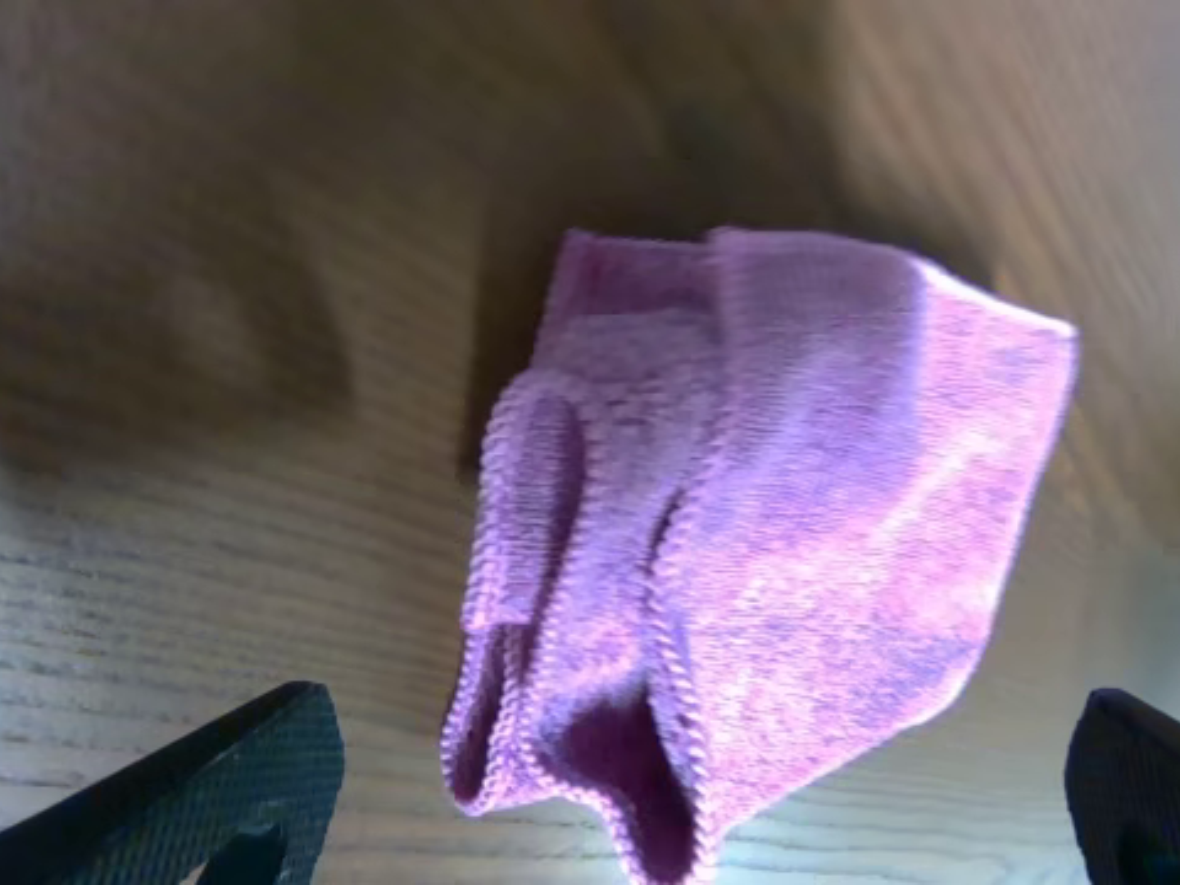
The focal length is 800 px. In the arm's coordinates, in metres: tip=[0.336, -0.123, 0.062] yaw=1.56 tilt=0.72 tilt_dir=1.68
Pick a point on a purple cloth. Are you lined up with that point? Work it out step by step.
Purple cloth: pixel (775, 421)
Spot straight below the gripper: (514, 586)
Gap right in the image ≈ 0.042 m
Gap up in the image ≈ 0.021 m
Image right, in the arm's axes = (cos(yaw), sin(yaw)) = (cos(1.56), sin(1.56)) = (0.011, 1.000)
Image up, in the arm's axes = (-sin(yaw), cos(yaw)) = (-1.000, 0.011)
Move = gap right * image right + gap up * image up = 0.042 * (0.011, 1.000) + 0.021 * (-1.000, 0.011) = (-0.021, 0.042) m
New position = tip + move = (0.336, -0.123) + (-0.021, 0.042) = (0.315, -0.081) m
Distance to move = sqrt((-0.021)^2 + 0.042^2) = 0.047 m
Lined up (within 0.02 m)? 0.047 >= 0.02, so no
